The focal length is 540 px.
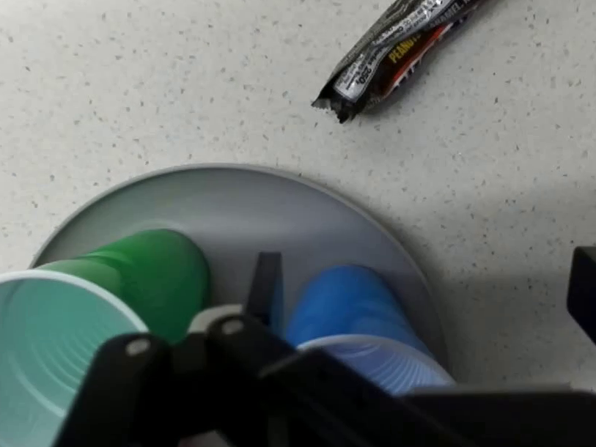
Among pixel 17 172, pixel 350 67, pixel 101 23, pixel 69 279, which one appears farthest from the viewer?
pixel 17 172

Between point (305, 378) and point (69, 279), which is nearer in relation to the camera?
point (305, 378)

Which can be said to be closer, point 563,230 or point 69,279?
point 69,279

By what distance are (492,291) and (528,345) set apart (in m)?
0.043

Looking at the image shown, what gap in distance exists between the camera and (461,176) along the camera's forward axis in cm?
29.4

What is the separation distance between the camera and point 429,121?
0.287m

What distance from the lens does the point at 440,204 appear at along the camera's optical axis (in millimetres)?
300

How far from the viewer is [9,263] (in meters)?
0.333

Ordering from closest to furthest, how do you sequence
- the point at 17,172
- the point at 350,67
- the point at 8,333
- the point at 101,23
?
the point at 8,333, the point at 350,67, the point at 101,23, the point at 17,172

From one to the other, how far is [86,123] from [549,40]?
0.252 meters

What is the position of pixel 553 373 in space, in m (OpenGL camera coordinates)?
(0.156, -0.092, -0.322)

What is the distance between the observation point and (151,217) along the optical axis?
1.031ft

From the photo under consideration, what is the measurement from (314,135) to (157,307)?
12.4cm

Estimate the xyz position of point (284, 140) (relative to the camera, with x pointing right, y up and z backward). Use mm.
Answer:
(-7, 46, -297)

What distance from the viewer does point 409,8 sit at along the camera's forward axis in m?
0.259

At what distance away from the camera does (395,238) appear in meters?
0.302

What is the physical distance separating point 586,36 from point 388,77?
0.345ft

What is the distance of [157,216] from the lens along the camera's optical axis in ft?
1.029

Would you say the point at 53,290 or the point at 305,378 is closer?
the point at 305,378

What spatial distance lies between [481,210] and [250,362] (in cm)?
22.7

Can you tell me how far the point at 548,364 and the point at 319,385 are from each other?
0.280m

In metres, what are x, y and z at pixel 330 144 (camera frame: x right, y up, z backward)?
(0.018, 0.044, -0.296)

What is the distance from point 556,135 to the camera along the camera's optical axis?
0.928 feet
